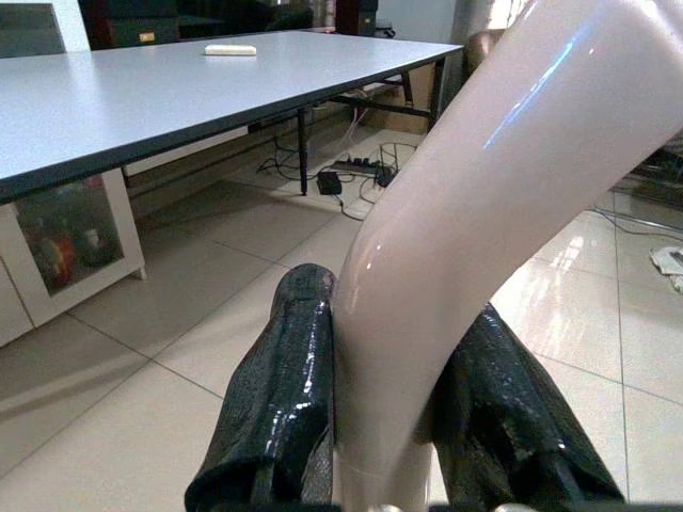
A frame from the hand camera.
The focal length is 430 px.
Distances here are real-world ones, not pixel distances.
The vector from the spot at x=526, y=228 to the spot at x=576, y=203 has a length of 0.9 cm.
Of the spot at x=576, y=203 and the spot at x=34, y=333, the camera is farther from the spot at x=34, y=333.
Along the camera's viewing axis, the spot at x=66, y=232 is 107.2 cm out.
From the viewpoint of this photo, the spot at x=526, y=228 is 6.0 cm away.
Measured from the camera, the spot at x=404, y=255 is 6.0 cm away.
The picture puts the spot at x=465, y=309 at a depth of 6.3 cm.
The depth of the spot at x=21, y=281 is 98.0 cm.
